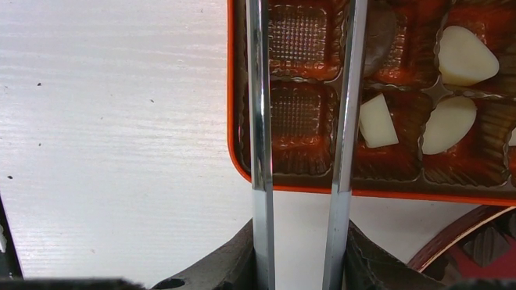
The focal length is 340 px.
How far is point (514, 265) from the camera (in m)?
0.230
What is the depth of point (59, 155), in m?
0.206
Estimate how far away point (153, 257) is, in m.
0.230
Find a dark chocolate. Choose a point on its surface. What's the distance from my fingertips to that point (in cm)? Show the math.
Where the fingertips would meet: pixel (300, 219), depth ~ 15.0 cm
Dark chocolate: pixel (486, 246), depth ~ 20.8 cm
Forward = object depth - fingertip depth = 20.8 - 15.0 = 5.8 cm
Right of the fingertips ~ 11.5 cm
Down from the fingertips ~ 2.4 cm
Distance = sqrt(forward**2 + right**2 + down**2) = sqrt(5.8**2 + 11.5**2 + 2.4**2) = 13.1 cm
